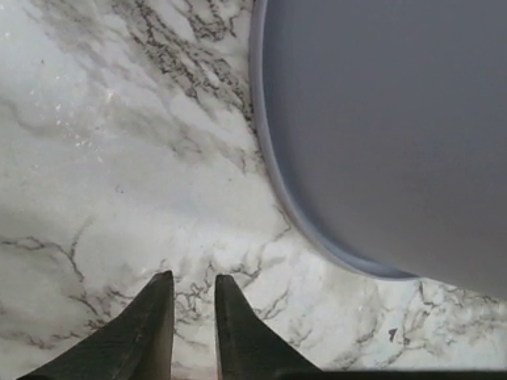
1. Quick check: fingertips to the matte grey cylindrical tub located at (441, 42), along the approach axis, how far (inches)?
3.1 inches
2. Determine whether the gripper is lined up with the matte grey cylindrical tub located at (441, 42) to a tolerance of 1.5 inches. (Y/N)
N
